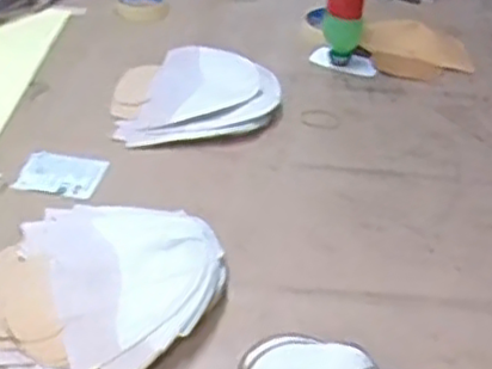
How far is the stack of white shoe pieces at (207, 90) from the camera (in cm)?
105.3
